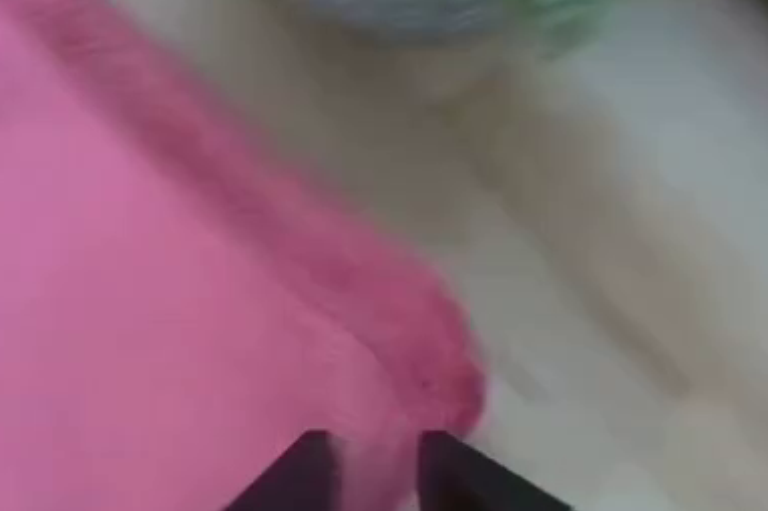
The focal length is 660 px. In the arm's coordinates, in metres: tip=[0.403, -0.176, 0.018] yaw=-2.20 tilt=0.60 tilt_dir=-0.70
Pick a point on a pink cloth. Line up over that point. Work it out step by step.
Pink cloth: pixel (25, 308)
Going straight down, the gripper lands at: (357, 461)
Offset right in the image ≈ -0.072 m
Offset up in the image ≈ 0.032 m
Image right, in the arm's axes = (cos(yaw), sin(yaw)) = (cos(-2.20), sin(-2.20)) = (-0.589, -0.808)
Image up, in the arm's axes = (-sin(yaw), cos(yaw)) = (0.808, -0.589)
Move = offset right × image right + offset up × image up = -0.072 × (-0.589, -0.808) + 0.032 × (0.808, -0.589) = (0.068, 0.039) m
New position = tip + move = (0.403, -0.176) + (0.068, 0.039) = (0.471, -0.137) m
Length of the move = √(0.068² + 0.039²) = 0.078 m
Lined up before the move (within 0.02 m)? 0.078 ≥ 0.02, so no
